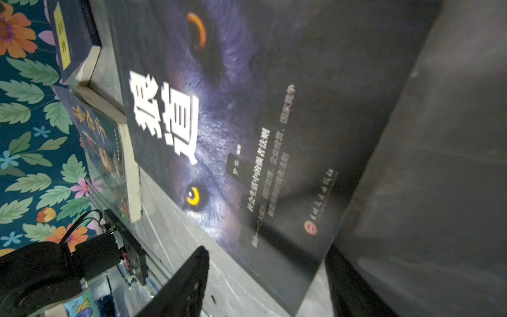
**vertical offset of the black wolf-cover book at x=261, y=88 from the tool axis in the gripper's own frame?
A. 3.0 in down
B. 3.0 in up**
B

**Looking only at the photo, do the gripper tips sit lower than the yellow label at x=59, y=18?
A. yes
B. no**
A

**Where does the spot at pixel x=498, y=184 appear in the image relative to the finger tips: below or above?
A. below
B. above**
B

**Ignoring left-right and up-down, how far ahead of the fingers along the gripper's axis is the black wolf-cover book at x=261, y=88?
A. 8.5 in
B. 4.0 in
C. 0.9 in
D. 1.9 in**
C

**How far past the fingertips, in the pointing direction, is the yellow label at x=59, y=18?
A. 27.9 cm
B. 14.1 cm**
A

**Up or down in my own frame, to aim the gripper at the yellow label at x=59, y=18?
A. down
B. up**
B

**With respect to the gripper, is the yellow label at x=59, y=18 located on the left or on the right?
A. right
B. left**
B

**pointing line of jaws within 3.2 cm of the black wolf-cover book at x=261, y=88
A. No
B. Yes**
A

